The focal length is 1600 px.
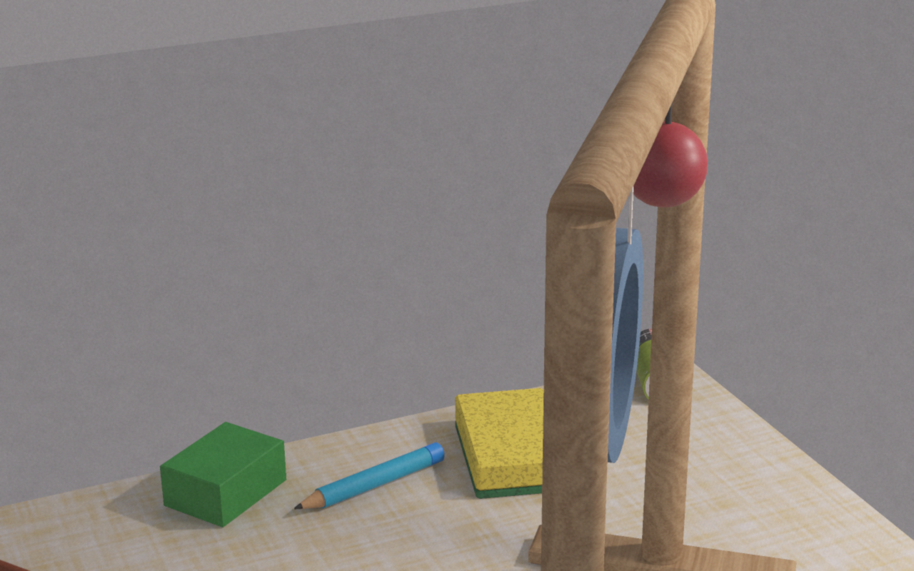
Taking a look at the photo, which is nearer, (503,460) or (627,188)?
(627,188)

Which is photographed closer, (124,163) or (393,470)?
(393,470)

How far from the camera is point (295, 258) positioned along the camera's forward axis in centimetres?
374.5

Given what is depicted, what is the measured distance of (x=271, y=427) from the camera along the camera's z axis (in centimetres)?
303.0

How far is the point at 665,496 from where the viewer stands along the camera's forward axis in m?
0.94

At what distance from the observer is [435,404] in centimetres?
310.4

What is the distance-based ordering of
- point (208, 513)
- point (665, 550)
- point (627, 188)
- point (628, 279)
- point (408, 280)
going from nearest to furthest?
point (627, 188)
point (628, 279)
point (665, 550)
point (208, 513)
point (408, 280)

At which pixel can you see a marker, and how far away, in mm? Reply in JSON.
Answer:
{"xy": [373, 477], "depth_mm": 1060}

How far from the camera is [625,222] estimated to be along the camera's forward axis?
3.92m

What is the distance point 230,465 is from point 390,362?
7.318ft

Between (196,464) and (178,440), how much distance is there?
1992mm

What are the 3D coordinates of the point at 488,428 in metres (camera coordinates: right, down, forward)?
(0.021, 0.097, 1.087)

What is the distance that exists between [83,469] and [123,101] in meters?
2.13

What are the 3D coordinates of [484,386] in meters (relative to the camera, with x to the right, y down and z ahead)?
(0.055, 0.200, 3.168)

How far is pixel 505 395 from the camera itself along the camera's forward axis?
1129 mm

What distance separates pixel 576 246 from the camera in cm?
56.4

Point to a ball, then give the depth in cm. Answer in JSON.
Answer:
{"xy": [672, 168], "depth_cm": 77.5}

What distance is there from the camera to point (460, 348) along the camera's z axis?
331.7cm

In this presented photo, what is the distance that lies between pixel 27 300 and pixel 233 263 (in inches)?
18.68
